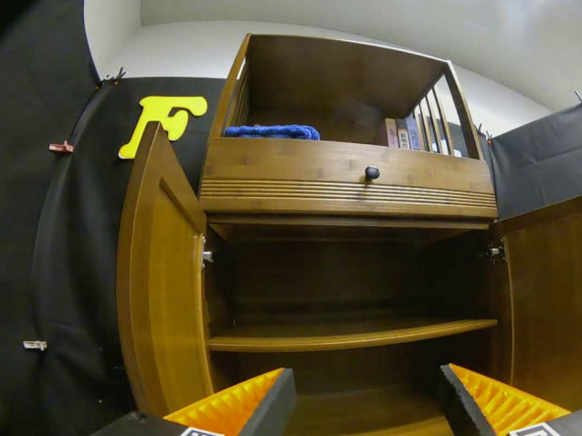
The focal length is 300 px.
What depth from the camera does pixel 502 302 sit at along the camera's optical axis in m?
0.42

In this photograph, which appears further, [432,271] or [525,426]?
[432,271]

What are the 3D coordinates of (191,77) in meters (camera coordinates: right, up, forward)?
(-0.478, 0.694, 1.115)

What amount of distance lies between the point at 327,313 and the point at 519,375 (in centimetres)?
49.6

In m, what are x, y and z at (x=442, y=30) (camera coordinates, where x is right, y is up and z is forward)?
(1.027, 1.689, 1.588)

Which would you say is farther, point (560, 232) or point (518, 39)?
point (518, 39)

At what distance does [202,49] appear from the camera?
1.27 metres

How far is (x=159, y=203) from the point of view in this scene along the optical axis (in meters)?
0.24

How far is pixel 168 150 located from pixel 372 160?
36.6 centimetres

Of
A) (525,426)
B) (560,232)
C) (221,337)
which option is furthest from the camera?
(221,337)

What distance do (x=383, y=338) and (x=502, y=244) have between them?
0.983 ft

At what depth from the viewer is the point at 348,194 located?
1.552 feet

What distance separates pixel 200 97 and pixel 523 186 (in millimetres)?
1511

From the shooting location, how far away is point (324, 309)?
2.374ft

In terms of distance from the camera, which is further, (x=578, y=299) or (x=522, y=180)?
(x=522, y=180)

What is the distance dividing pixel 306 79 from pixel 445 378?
0.94 metres

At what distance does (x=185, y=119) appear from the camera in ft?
3.33

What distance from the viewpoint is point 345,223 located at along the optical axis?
0.47 m

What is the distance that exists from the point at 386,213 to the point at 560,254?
0.30 meters

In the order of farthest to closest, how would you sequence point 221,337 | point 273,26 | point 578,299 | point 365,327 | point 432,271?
point 273,26 → point 432,271 → point 365,327 → point 221,337 → point 578,299

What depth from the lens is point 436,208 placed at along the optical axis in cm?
47.1

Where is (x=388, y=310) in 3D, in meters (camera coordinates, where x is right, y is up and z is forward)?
(0.257, -0.288, 0.723)

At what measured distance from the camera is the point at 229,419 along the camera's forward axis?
0.09 m
